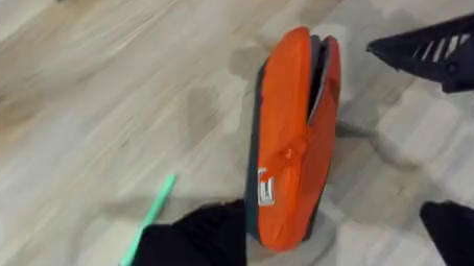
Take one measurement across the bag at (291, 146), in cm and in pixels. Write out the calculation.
Actual size ≈ 22.3 cm
Edges: (281, 250), (304, 27)
Size in pixels = √((304 − 281)² + (250 − 27)²) = 224 px
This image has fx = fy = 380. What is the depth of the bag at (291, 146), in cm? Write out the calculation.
Distance = focal length × actual size / size in pixels = 380 × 22.3 / 224 = 37.8 cm
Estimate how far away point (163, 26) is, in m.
0.442
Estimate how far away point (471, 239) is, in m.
0.150
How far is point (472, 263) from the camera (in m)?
0.147
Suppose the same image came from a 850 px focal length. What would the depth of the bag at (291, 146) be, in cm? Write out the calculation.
Distance = focal length × actual size / size in pixels = 850 × 22.3 / 224 = 84.6 cm
